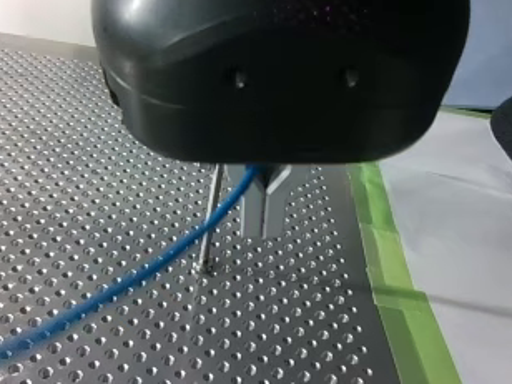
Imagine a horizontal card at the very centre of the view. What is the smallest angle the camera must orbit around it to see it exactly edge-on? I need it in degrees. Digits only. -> 35
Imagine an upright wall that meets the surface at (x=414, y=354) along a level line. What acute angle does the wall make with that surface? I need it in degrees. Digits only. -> 90
